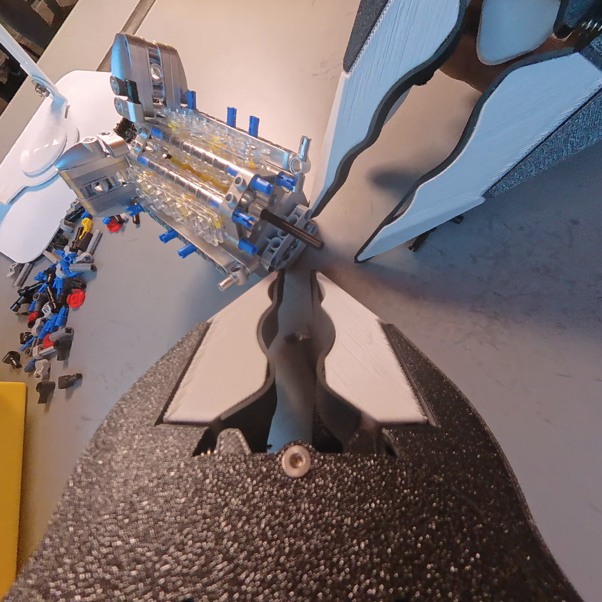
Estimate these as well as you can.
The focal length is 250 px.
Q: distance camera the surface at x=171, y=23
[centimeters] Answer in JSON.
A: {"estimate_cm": 28.3}
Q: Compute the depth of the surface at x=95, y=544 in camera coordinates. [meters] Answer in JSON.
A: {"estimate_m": 0.041}
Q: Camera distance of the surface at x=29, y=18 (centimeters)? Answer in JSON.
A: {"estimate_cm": 141.5}
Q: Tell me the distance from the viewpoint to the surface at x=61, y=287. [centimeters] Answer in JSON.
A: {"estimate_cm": 21.6}
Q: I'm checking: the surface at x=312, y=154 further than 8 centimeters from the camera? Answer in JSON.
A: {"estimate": true}
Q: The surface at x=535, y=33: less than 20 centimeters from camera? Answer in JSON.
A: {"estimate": true}
